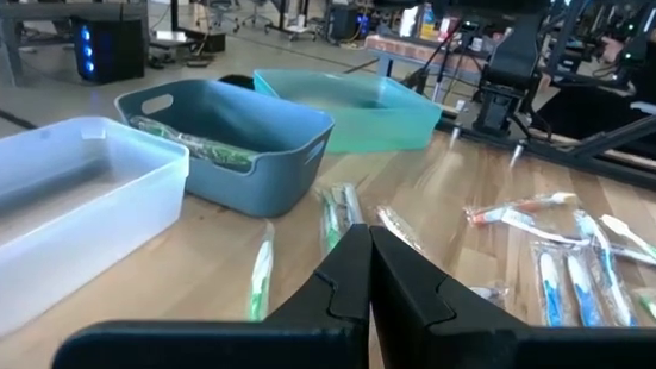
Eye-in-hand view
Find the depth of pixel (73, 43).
Estimated at 333.9 centimeters.
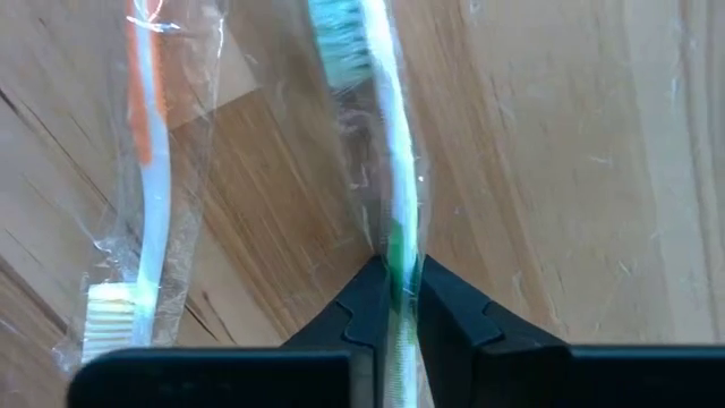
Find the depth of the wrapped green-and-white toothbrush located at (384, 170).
Estimated at 9.2 centimeters.
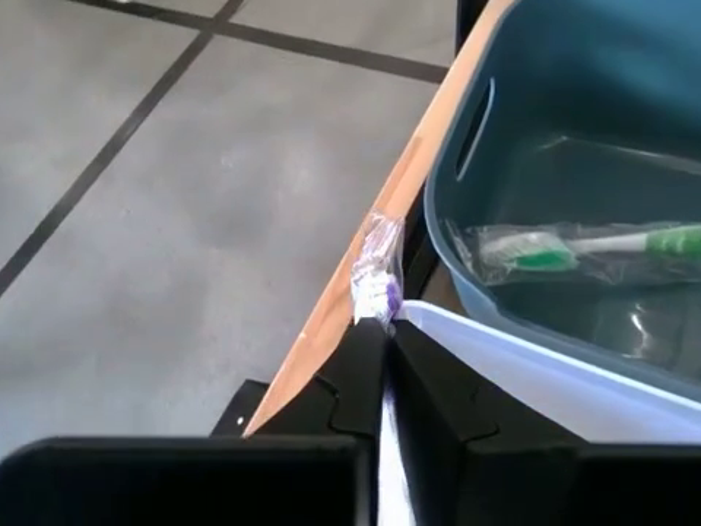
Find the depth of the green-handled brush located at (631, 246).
Estimated at 18.8 centimeters.
